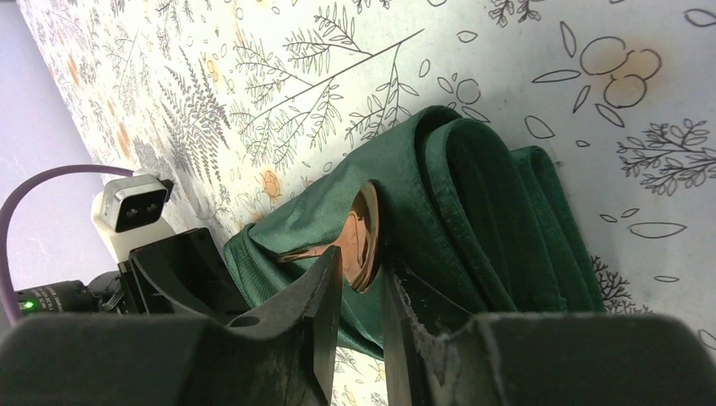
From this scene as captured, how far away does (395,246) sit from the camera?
119mm

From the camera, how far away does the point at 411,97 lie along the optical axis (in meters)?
0.129

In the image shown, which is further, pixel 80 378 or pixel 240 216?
pixel 240 216

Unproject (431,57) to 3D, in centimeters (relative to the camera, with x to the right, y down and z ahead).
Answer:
(2.3, -4.8, 11.8)

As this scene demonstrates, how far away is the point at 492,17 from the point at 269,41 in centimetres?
11.4

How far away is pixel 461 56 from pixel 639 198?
0.203 feet

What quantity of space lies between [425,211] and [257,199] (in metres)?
0.176

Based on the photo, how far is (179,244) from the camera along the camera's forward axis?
0.330 m

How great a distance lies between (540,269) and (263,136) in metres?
0.167

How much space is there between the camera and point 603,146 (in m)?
0.093

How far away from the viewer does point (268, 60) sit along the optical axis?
182mm

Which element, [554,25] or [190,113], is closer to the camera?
[554,25]

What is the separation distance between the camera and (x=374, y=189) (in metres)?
0.117

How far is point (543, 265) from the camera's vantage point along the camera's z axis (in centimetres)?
10.2

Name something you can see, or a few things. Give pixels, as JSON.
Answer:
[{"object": "purple cable", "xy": [76, 168]}]

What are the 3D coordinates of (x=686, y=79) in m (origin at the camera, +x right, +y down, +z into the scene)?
(0.069, -0.027, 0.077)

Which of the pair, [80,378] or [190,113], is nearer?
[80,378]

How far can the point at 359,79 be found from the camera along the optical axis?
0.144 m
